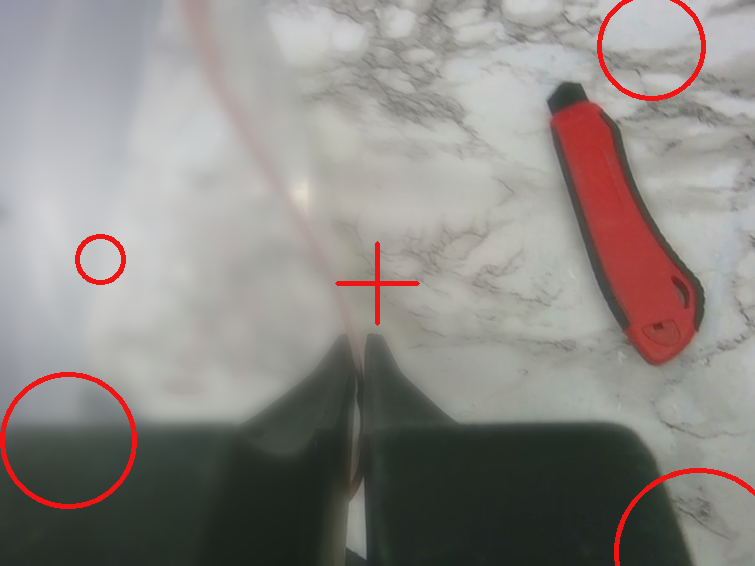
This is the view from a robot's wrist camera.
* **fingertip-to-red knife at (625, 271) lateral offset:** right: 126 millimeters
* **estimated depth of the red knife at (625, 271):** 224 millimeters
